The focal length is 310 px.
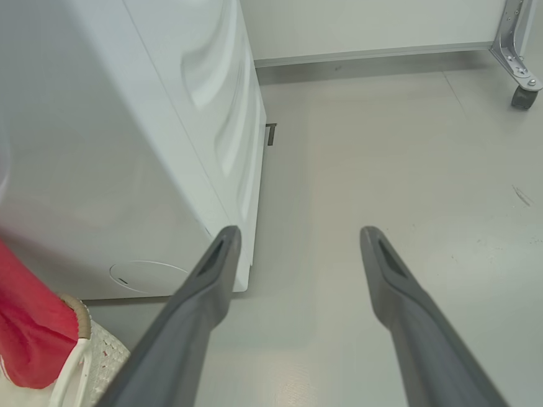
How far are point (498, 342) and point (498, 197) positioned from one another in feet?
0.791

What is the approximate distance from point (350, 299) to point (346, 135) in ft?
1.159

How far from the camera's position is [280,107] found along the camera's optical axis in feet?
2.390

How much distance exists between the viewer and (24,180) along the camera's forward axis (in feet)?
0.812

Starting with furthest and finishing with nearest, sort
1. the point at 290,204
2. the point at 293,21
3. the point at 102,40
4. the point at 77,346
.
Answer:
1. the point at 293,21
2. the point at 290,204
3. the point at 77,346
4. the point at 102,40

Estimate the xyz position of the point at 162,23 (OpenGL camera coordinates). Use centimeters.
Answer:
(-8.4, 13.9, -23.8)

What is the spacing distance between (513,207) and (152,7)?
544 mm

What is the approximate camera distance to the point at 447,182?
1.670 ft

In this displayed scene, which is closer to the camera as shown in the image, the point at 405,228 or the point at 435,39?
the point at 405,228

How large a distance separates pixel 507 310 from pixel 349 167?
32.6 cm

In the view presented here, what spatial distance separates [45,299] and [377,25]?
0.757m

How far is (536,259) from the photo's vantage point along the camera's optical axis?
1.297 ft

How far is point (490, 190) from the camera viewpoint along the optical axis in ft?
1.581

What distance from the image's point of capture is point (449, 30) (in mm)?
648

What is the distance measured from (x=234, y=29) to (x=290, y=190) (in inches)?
10.69

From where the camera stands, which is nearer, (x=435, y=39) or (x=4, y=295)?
(x=4, y=295)

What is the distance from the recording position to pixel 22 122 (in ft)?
0.669

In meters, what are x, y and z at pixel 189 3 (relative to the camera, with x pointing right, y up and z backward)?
(-0.078, 0.191, -0.292)

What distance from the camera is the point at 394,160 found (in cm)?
56.2

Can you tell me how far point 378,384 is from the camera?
33.5 centimetres

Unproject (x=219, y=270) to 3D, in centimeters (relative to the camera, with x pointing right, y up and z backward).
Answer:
(-1.4, -1.8, -8.4)

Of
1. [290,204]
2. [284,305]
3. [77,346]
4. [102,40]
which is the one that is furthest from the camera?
[290,204]

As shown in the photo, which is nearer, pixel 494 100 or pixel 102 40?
pixel 102 40
